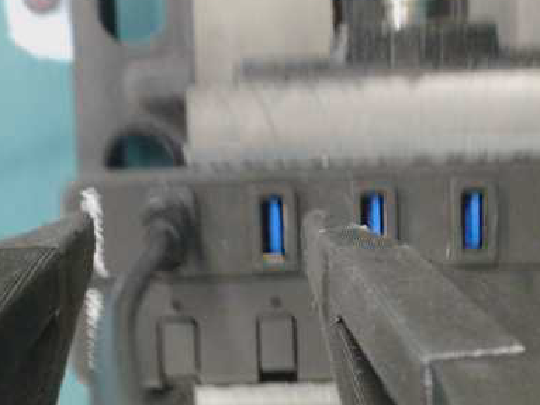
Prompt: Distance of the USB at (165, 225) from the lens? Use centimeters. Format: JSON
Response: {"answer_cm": 18.3}

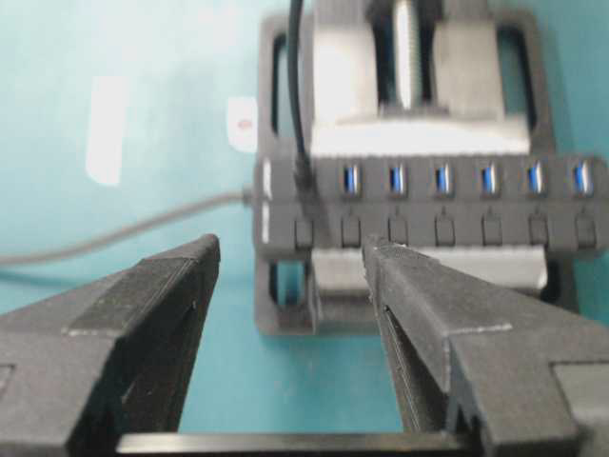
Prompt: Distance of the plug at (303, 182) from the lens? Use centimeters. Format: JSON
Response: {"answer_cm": 27.5}

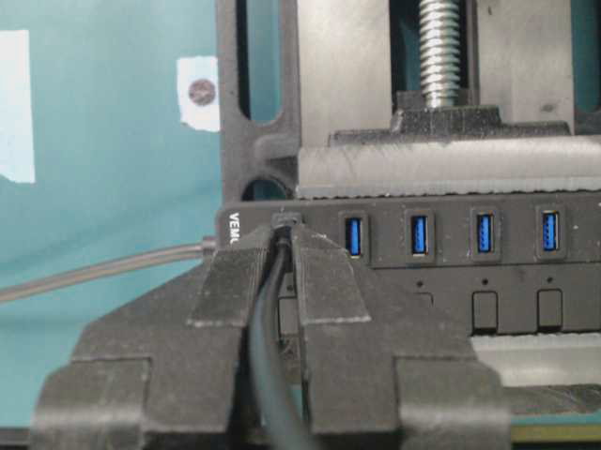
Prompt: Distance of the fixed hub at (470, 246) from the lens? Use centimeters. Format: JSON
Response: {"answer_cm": 19.4}

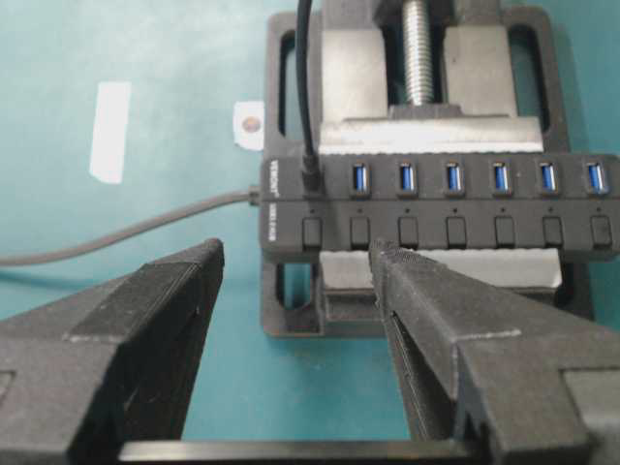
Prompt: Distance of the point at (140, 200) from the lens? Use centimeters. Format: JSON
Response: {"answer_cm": 34.0}

